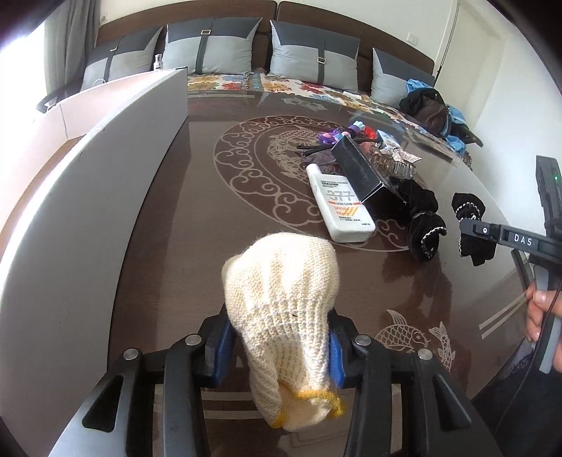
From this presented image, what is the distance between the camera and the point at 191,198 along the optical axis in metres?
0.20

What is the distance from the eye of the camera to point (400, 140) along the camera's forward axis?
0.44m

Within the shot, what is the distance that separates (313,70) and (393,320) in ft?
4.23

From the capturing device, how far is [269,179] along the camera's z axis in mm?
239

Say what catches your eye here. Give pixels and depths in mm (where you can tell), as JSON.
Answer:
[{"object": "cream knitted glove", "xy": [284, 299], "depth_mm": 93}, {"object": "brown table", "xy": [175, 229], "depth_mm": 180}, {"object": "tall white bin wall", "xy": [87, 210]}, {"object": "black phone", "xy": [544, 183]}, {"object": "white tube", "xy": [339, 204], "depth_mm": 209}]

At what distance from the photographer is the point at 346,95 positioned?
933mm

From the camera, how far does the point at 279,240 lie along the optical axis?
0.344 ft

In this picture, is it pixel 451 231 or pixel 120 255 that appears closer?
pixel 120 255

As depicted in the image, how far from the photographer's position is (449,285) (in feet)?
0.62

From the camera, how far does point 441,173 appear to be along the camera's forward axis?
0.38m

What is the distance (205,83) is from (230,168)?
817 mm

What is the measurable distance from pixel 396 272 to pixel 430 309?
2.16 inches

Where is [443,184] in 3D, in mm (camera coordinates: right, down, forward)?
(358, -129, 349)

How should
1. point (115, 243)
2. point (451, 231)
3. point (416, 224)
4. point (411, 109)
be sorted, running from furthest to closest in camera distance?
point (411, 109) > point (451, 231) > point (416, 224) > point (115, 243)

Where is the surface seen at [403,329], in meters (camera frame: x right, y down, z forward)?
(0.110, 0.074, 0.154)

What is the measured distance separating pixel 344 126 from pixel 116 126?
16.73 inches

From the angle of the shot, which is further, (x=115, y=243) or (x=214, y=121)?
(x=214, y=121)

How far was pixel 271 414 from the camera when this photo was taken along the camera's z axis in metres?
0.09
